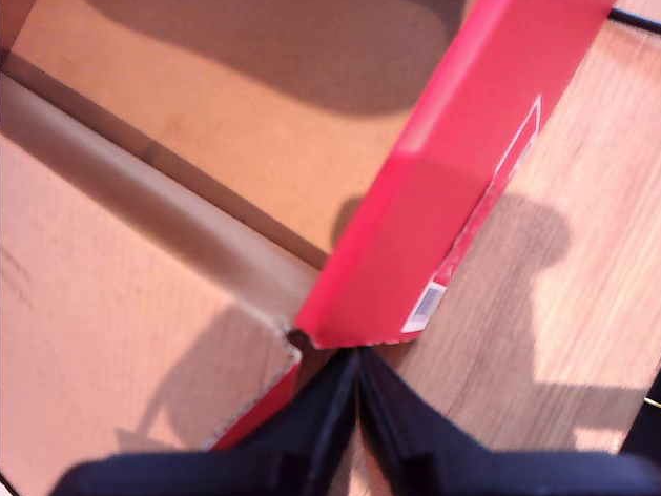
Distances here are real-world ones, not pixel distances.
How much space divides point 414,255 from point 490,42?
5.6cm

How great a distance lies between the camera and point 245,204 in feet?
0.785

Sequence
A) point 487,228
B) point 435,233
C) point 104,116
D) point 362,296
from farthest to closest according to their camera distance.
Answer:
point 104,116, point 487,228, point 435,233, point 362,296

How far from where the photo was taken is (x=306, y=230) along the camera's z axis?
22.4 centimetres

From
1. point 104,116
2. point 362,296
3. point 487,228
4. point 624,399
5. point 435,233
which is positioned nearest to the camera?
point 362,296

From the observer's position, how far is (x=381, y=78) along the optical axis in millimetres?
224

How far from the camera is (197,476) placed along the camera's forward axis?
0.055 metres

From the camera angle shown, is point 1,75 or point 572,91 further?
point 1,75

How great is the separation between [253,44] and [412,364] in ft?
0.598

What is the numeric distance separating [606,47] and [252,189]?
6.52 inches

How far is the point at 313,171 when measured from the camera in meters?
0.228

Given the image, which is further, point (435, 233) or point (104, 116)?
point (104, 116)

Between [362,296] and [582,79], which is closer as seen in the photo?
[362,296]

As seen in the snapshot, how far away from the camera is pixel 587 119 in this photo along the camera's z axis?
18.8 centimetres

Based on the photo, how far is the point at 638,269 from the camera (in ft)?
0.568

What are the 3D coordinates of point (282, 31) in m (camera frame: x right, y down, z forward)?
(-0.025, -0.112, 0.250)

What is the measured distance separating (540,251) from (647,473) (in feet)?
0.472

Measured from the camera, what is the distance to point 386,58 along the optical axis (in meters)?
0.225

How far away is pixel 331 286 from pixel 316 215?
0.128 metres

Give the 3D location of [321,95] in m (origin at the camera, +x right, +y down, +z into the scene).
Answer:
(-0.005, -0.075, 0.234)

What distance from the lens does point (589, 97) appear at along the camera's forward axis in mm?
190

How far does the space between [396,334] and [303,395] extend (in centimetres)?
6.2

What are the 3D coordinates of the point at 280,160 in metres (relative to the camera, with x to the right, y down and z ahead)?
(-0.025, -0.043, 0.236)
